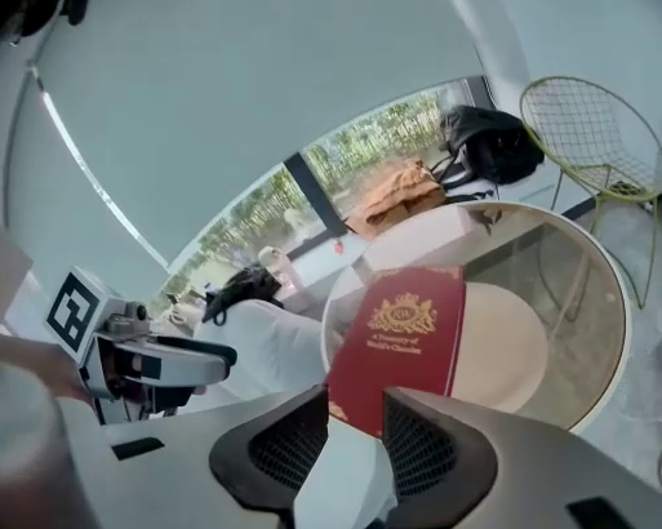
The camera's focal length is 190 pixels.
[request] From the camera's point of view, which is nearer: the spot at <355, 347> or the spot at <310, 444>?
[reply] The spot at <310, 444>.
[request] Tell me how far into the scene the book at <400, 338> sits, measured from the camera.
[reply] ~0.240 m.
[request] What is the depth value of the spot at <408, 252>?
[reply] ~0.585 m.
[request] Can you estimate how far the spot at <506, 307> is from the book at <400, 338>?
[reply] ~0.445 m.
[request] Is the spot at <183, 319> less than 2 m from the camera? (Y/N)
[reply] Y.
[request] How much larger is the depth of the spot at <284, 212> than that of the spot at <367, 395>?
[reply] ~0.919 m.
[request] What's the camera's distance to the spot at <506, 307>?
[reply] ~0.418 m.
